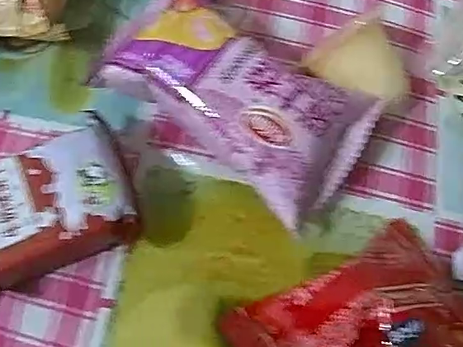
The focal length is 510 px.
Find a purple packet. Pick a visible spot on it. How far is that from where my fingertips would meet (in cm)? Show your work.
Where the fingertips would meet: at (177, 336), depth: about 13.1 cm
Purple packet: at (288, 131), depth: about 16.4 cm
Ahead = object depth - fingertip depth = 16.4 - 13.1 = 3.3 cm
Right of the fingertips: about 3.7 cm
Down from the fingertips: about -5.9 cm
Distance = sqrt(ahead^2 + right^2 + down^2) = sqrt(3.3^2 + 3.7^2 + (-5.9)^2) = 7.7 cm
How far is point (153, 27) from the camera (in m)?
0.180
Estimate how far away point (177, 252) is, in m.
0.186
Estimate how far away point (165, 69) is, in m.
0.171
